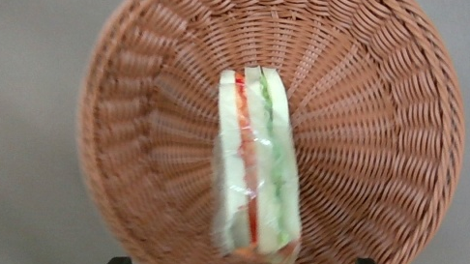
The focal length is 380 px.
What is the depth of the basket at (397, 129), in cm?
28.9
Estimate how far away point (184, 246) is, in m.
0.332
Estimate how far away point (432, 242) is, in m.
0.341
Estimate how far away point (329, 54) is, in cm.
30.9
